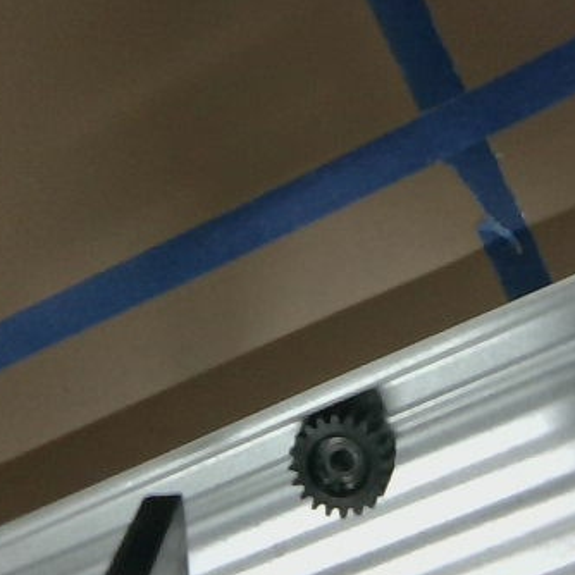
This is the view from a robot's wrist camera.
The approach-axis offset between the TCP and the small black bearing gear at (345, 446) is 7 mm.
